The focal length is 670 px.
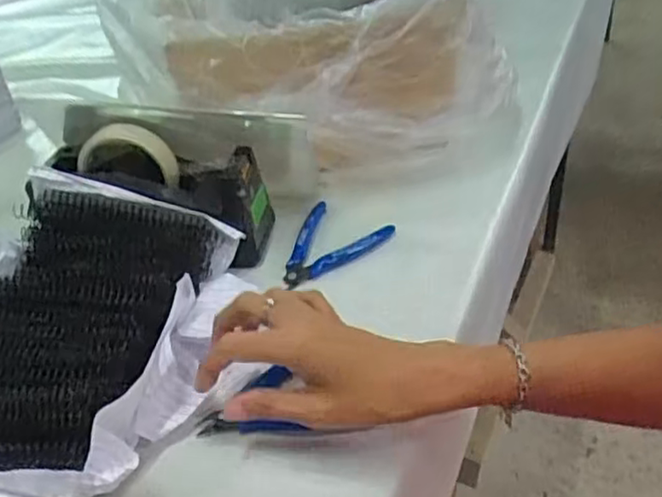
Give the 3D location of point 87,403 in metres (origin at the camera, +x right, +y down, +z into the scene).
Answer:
(-0.152, 0.096, 0.416)

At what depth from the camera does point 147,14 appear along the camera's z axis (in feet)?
1.99

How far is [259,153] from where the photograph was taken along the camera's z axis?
59.6cm

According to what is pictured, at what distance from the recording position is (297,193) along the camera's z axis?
64.9cm

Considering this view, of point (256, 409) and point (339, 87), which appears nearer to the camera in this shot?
point (256, 409)

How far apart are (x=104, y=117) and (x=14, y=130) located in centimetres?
34.3

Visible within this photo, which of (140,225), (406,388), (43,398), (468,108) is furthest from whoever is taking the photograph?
(468,108)

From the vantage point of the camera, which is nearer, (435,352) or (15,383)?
(435,352)

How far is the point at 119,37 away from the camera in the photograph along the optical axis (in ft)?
2.11

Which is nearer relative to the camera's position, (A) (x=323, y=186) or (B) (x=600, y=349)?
(B) (x=600, y=349)

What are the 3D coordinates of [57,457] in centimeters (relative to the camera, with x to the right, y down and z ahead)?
(-16.8, 12.8, 41.2)

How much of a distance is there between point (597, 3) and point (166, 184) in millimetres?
834

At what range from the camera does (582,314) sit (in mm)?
1551

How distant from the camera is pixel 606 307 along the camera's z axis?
5.192 ft

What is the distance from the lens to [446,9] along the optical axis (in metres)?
0.60

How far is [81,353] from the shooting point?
452mm

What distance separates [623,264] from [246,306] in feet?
5.03

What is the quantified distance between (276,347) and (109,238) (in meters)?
0.21

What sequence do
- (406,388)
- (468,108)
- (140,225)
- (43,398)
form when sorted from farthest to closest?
(468,108) > (140,225) > (43,398) > (406,388)

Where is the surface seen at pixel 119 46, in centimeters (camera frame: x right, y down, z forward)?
(-21.0, -19.9, 66.1)

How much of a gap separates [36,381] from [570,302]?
136.2cm

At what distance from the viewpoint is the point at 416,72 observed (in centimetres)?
60.0
